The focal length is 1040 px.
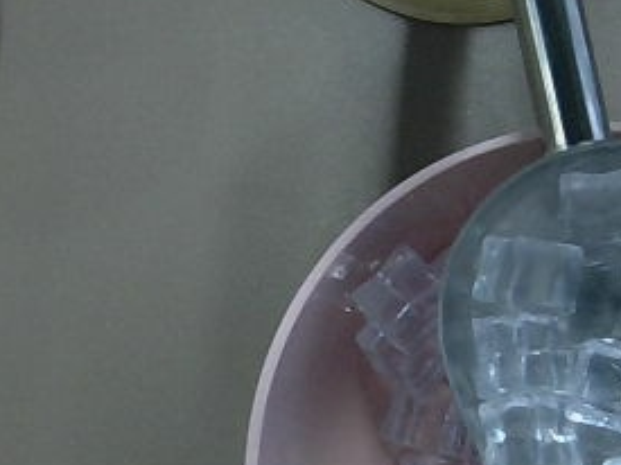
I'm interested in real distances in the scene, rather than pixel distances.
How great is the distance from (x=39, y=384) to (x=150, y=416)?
0.141ft

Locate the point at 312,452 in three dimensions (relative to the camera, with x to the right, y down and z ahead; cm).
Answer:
(0.1, 6.7, 31.6)

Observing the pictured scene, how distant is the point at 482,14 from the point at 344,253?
16.0 centimetres

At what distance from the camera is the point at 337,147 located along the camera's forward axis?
1.330 ft

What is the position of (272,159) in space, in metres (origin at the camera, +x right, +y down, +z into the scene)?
(-0.014, -0.028, 0.406)

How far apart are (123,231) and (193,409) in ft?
0.243

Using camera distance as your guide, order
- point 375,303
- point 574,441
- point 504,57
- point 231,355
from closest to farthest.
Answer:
point 574,441, point 375,303, point 231,355, point 504,57

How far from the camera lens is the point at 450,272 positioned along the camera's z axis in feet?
0.944

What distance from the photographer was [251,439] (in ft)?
0.911

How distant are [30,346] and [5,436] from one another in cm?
3.4

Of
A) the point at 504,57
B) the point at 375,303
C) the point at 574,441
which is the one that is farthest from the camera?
the point at 504,57

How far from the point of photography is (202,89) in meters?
0.417

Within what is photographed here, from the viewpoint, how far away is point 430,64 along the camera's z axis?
412mm

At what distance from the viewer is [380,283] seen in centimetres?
31.9

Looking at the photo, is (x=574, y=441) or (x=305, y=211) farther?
(x=305, y=211)

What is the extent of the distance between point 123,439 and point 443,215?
0.489 ft

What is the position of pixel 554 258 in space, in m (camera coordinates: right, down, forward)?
(0.069, 0.007, 0.291)

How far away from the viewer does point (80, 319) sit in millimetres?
394

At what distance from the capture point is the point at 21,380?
1.275 feet

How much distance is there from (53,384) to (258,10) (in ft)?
0.546

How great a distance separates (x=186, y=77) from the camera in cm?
41.9

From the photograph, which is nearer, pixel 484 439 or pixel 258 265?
pixel 484 439
